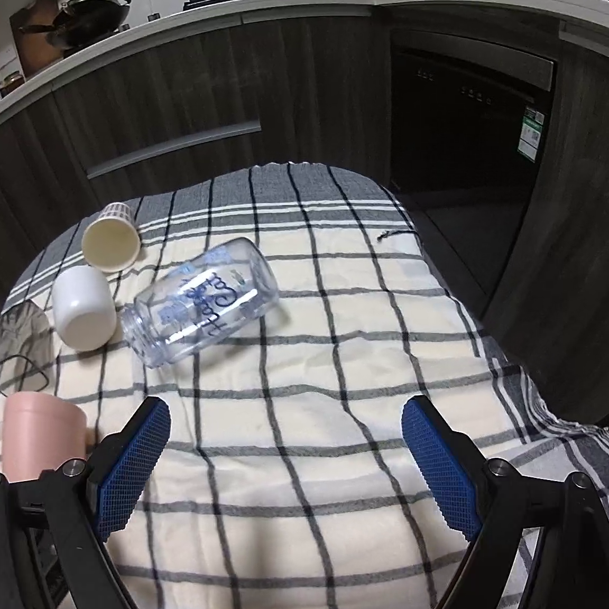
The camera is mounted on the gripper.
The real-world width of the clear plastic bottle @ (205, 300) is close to 6 centimetres.
